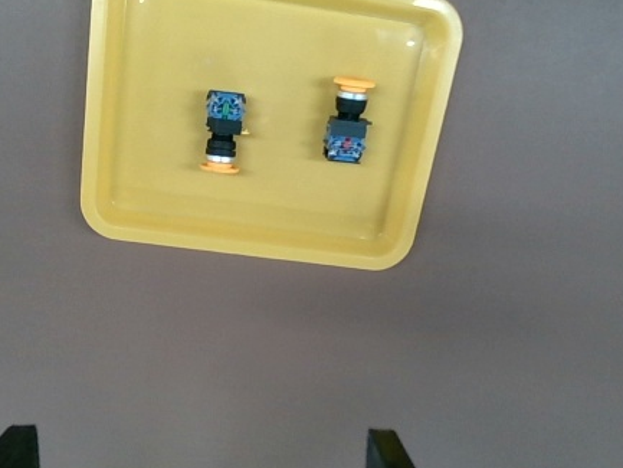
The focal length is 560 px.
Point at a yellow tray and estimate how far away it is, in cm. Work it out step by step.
Location: (186, 26)
Opposite edges: (89, 86), (435, 140)
Size in pixels = √((435 − 89)² + (140 − 86)²) = 350 px
Real size ≈ 33.1 cm
Distance = focal length × real size ÷ size in pixels = 560 × 33.1 ÷ 350 = 53.0 cm
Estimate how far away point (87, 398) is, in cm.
63.5
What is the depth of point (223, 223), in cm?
57.9
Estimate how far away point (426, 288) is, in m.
0.61
